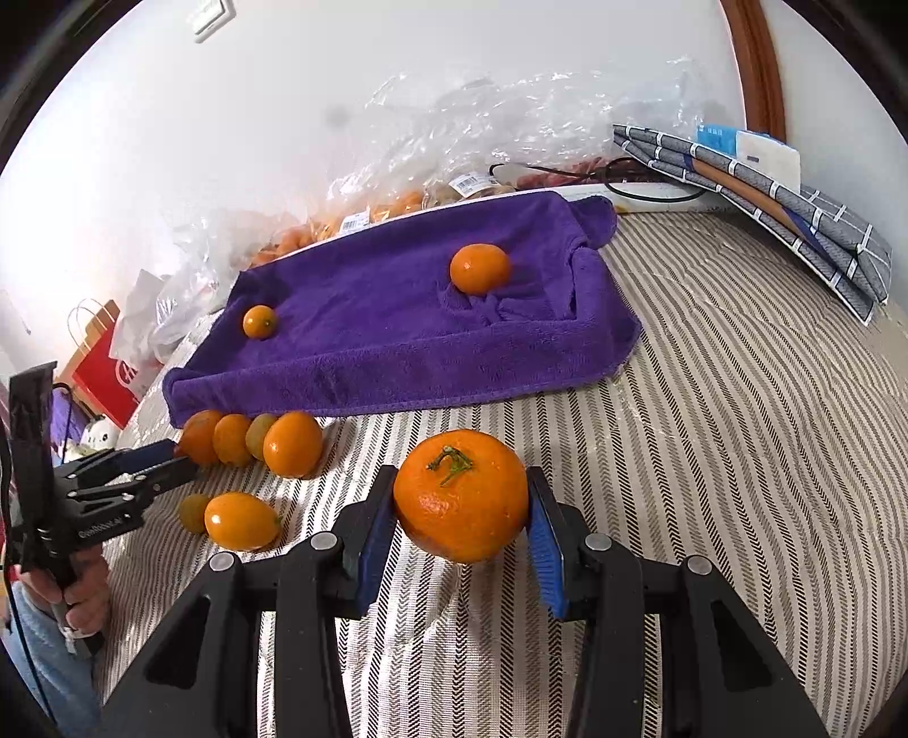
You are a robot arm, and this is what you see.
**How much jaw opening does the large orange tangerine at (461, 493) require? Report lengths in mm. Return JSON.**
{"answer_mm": 40}

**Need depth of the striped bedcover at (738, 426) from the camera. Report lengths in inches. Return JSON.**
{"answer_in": 5}

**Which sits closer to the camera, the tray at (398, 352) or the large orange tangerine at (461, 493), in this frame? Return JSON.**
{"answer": "large orange tangerine"}

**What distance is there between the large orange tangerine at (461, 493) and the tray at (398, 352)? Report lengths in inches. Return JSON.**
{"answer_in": 3}

